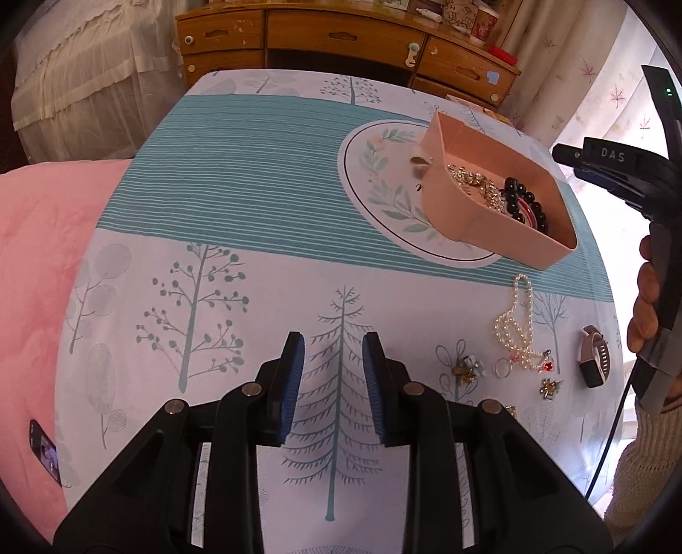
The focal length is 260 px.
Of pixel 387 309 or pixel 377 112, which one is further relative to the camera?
pixel 377 112

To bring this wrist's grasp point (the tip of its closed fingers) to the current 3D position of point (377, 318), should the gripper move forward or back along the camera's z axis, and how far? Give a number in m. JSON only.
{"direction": "forward", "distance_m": 0.040}

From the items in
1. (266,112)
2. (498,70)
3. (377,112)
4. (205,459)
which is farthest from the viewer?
(498,70)

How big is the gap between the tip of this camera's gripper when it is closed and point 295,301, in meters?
0.05

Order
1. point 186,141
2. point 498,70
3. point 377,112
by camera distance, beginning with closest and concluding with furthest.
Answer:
point 186,141 → point 377,112 → point 498,70

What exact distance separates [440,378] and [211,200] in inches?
8.71

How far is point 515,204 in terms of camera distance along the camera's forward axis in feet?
0.71

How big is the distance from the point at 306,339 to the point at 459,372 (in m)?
0.11

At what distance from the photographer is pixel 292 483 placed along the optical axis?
4.60 inches

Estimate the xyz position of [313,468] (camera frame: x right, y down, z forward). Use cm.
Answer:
(-1.2, 12.0, 12.2)

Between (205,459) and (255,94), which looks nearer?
(205,459)

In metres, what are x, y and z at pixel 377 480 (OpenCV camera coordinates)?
(0.027, 0.134, 0.122)

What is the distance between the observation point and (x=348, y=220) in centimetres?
20.2

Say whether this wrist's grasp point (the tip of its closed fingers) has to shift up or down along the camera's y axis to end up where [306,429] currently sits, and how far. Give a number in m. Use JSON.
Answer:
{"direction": "down", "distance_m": 0.062}

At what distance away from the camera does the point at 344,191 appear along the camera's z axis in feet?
0.71

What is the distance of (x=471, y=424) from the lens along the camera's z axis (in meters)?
0.06

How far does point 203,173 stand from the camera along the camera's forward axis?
207mm

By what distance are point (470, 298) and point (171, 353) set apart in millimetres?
220

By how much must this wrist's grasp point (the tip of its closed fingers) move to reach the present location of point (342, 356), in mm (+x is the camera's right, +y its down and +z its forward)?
(5, 21, 26)

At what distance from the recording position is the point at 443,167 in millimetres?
182

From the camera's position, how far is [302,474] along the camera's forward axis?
0.12m

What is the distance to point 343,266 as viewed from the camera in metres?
0.18

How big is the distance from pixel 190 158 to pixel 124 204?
0.08m

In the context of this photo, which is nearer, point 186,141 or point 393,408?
point 393,408

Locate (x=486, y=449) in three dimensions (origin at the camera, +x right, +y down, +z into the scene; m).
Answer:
(0.040, 0.048, 0.048)

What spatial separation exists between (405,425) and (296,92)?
36.1 cm

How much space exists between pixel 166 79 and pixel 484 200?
110.8cm
